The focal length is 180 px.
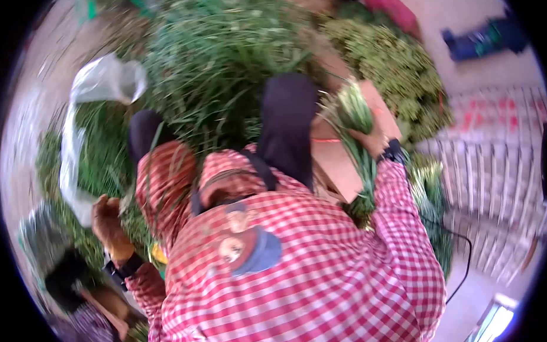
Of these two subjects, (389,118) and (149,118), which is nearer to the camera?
(149,118)

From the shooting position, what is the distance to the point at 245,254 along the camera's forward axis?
0.601ft

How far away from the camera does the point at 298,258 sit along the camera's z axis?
169mm

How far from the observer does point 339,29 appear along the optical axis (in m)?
0.65

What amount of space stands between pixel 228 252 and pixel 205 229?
53 mm

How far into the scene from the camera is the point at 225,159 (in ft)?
1.13

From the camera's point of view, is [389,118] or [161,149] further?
[389,118]

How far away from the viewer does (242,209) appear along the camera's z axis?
9.49 inches

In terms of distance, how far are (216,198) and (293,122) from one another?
19.8 centimetres

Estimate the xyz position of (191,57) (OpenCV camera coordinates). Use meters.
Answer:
(-0.225, -0.303, 0.388)

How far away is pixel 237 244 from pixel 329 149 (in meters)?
0.43

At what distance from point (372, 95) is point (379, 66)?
0.32m

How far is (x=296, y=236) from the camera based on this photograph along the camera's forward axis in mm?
198

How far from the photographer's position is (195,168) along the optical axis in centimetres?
41.0

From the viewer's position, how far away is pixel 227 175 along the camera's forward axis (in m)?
0.31

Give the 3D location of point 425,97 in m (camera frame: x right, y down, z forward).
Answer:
(0.820, -0.388, 0.668)

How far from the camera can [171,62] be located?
0.41 meters

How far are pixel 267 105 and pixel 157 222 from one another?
37.0cm

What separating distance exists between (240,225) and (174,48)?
535 millimetres

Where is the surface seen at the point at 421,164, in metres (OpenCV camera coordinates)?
(0.783, -0.027, 0.732)
